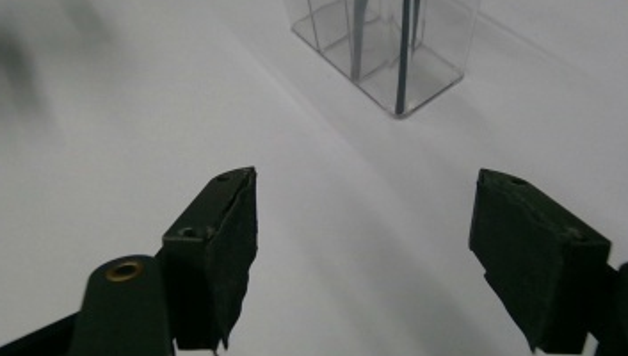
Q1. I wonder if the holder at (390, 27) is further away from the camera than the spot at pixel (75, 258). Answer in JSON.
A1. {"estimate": false}

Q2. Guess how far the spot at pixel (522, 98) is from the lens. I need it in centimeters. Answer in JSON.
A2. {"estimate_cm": 22.7}

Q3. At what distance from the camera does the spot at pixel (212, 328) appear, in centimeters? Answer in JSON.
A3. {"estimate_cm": 7.0}

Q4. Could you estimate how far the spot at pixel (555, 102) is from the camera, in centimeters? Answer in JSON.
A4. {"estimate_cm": 22.2}

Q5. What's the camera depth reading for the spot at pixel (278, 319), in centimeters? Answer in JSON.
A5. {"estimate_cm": 18.6}

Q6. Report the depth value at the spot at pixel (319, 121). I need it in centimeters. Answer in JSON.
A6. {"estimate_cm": 24.5}

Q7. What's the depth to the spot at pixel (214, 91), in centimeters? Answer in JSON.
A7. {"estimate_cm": 27.7}

